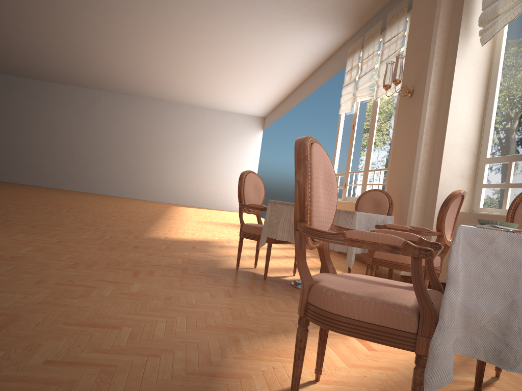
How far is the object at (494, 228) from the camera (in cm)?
135.3
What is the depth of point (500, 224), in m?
1.431
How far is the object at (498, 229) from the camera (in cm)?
131.1
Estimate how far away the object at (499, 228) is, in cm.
133.5
